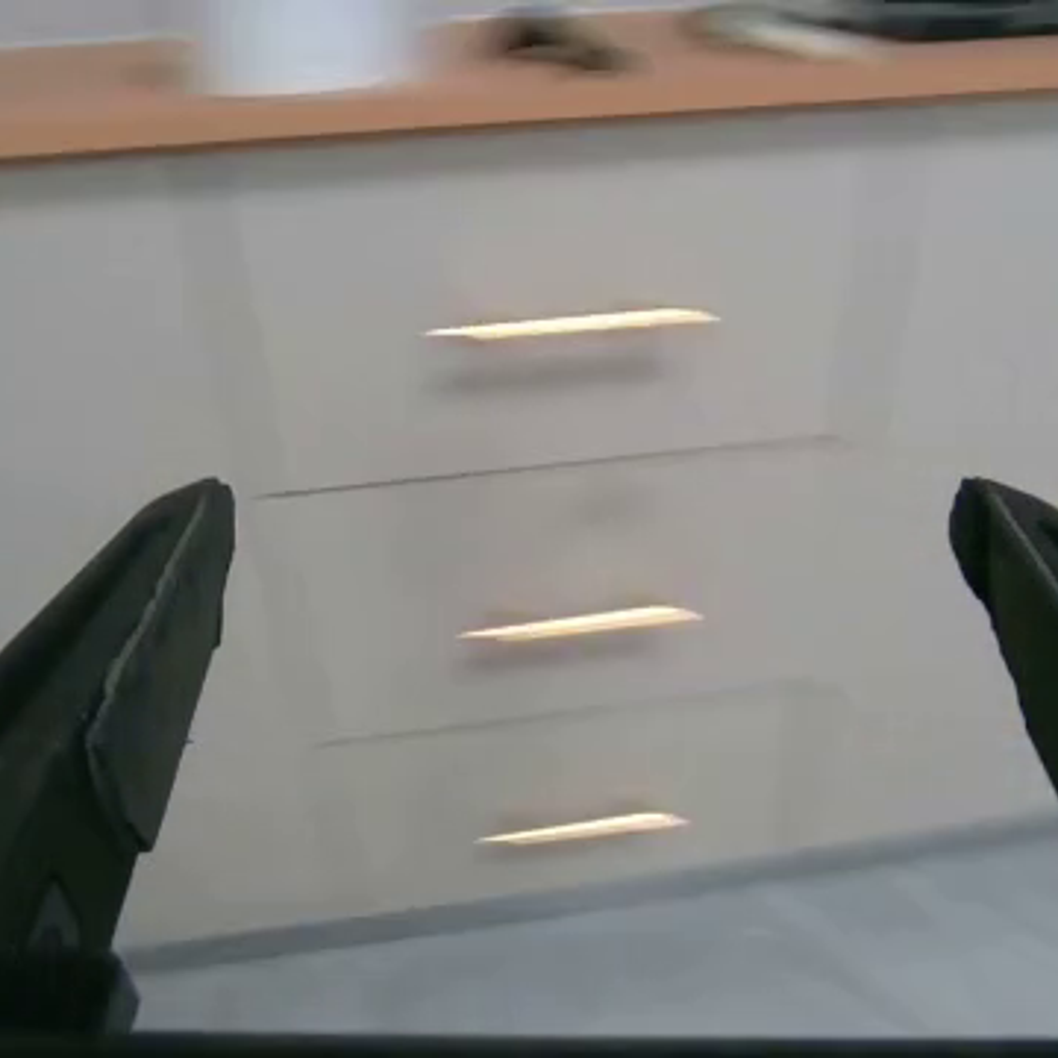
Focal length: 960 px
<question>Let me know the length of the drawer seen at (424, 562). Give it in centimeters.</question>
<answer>35.7</answer>
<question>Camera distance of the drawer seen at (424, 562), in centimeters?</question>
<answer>61.6</answer>
